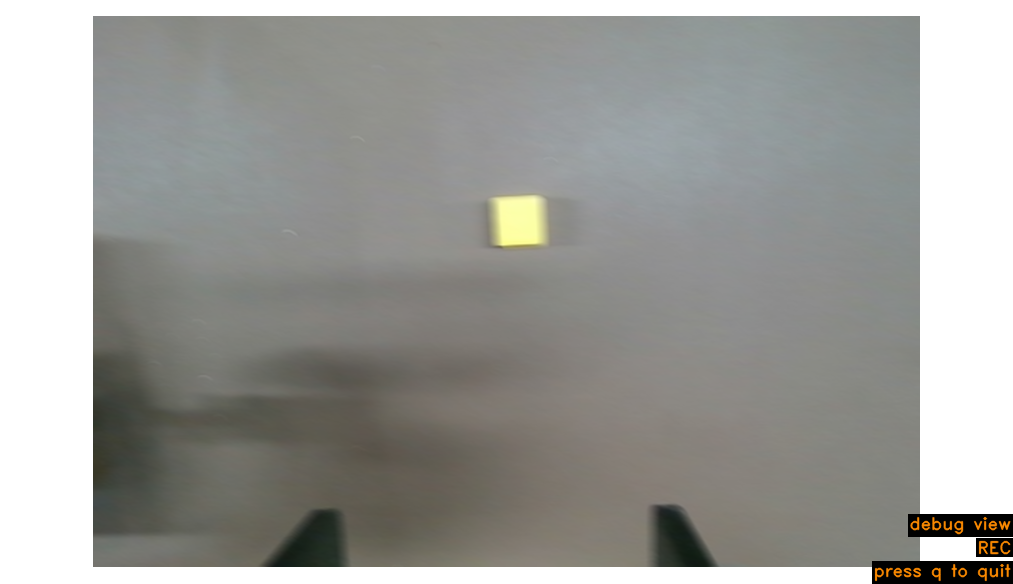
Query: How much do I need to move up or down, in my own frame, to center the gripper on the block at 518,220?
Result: 12.1 centimetres up
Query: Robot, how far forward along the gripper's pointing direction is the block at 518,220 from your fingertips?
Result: approximately 41.1 centimetres
